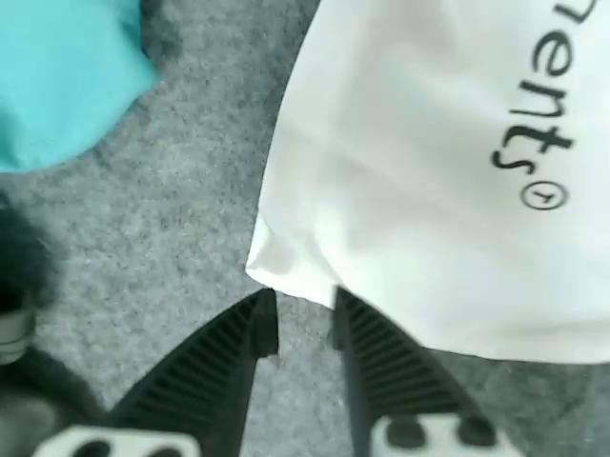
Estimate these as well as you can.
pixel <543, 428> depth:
0.17m
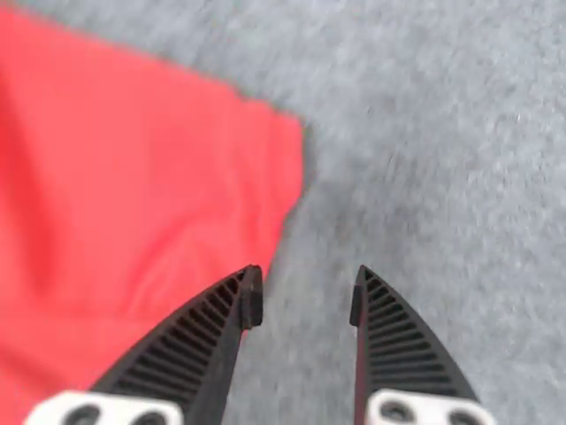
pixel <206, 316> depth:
0.10m
